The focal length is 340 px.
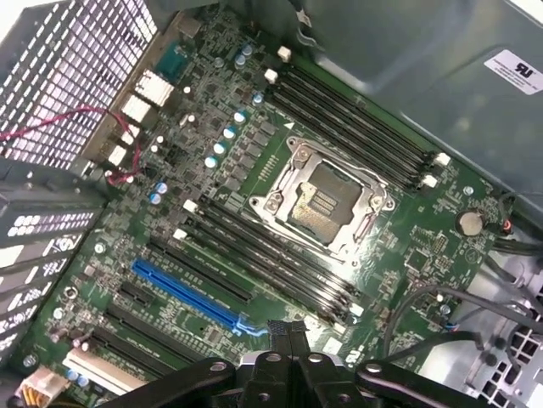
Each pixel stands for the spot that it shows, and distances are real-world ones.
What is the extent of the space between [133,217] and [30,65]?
0.14 meters

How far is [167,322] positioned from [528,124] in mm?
283

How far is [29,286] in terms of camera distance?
22.0cm

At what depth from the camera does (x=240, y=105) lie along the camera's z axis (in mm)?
268

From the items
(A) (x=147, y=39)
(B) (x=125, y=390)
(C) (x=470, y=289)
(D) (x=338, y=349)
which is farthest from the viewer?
(C) (x=470, y=289)

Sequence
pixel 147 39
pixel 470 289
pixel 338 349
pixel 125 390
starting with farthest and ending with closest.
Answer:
pixel 470 289 → pixel 338 349 → pixel 125 390 → pixel 147 39

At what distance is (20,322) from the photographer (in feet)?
0.78

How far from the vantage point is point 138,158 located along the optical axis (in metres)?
0.26

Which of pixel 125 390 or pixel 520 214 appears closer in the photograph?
pixel 125 390

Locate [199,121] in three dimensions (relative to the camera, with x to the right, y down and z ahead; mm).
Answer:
(-56, -69, 265)

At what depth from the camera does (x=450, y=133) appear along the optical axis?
25.7cm

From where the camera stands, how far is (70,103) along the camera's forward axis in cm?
18.5

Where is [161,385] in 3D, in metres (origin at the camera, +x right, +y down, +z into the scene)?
(-0.029, 0.048, 0.089)

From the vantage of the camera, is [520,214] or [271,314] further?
[520,214]

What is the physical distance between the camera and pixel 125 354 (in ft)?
0.84

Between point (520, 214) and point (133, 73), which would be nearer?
point (133, 73)

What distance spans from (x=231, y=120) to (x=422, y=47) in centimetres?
14.3

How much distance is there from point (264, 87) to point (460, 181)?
0.599ft

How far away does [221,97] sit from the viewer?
0.875 ft

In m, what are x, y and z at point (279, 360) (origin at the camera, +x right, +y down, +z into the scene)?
(0.003, 0.049, 0.107)

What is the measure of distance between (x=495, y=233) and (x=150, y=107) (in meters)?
0.30

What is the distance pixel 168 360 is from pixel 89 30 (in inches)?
9.13

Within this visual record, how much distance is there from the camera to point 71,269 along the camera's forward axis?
0.26 metres
